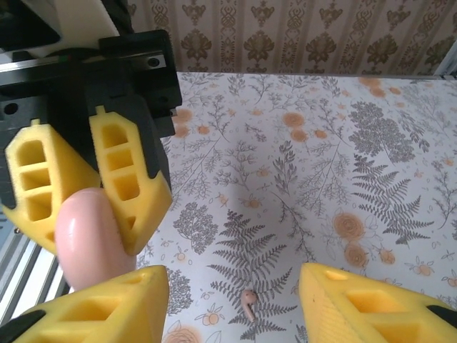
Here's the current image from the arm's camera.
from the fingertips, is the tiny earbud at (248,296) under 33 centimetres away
yep
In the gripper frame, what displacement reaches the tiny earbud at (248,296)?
right 2.0 centimetres, then down 18.6 centimetres, then forward 15.3 centimetres
